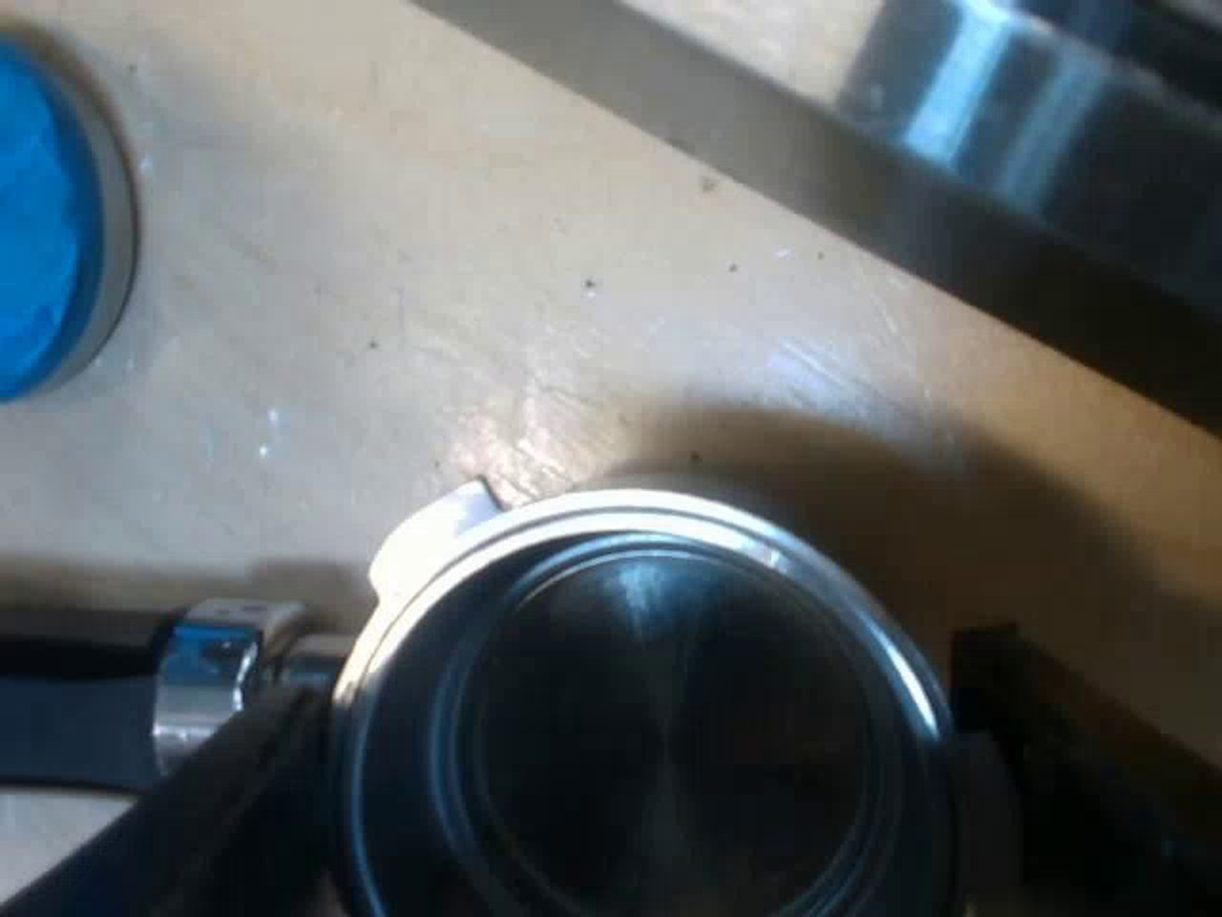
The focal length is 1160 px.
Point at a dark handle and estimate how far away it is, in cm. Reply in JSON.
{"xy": [79, 667], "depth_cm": 13.9}
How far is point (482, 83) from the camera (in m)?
0.139
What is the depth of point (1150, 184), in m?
0.075
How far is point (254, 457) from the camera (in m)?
0.155
